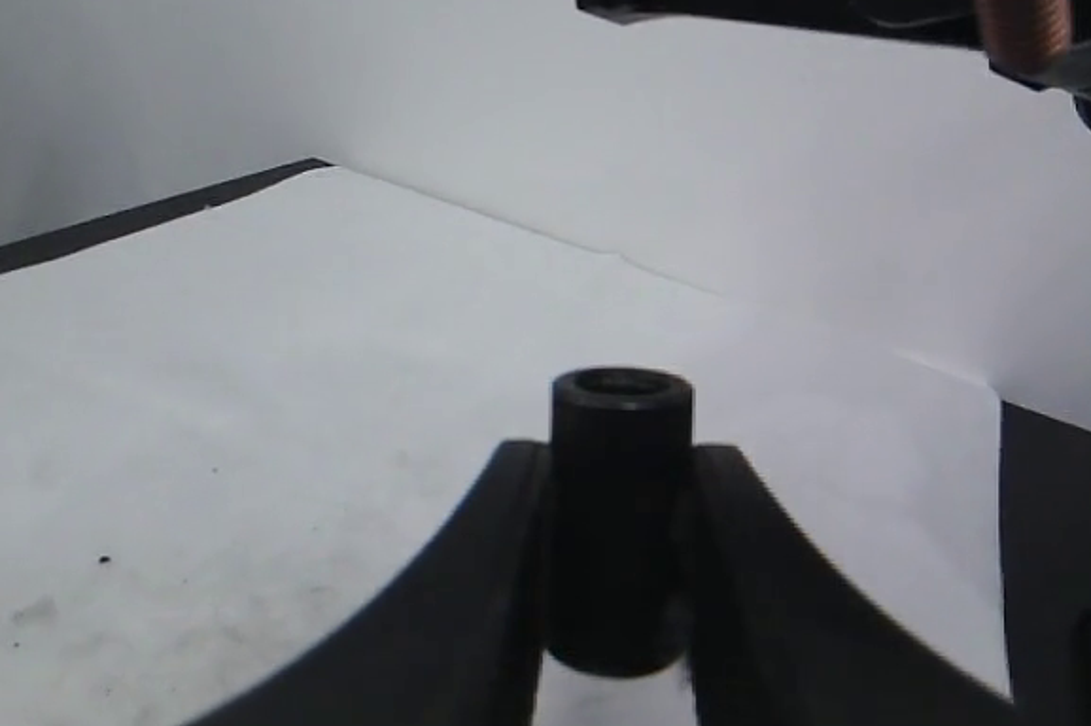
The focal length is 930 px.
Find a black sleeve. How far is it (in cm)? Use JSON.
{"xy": [623, 416], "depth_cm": 10.6}
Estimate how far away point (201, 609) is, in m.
0.365
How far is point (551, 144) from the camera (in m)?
0.769
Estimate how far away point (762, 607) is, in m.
0.079
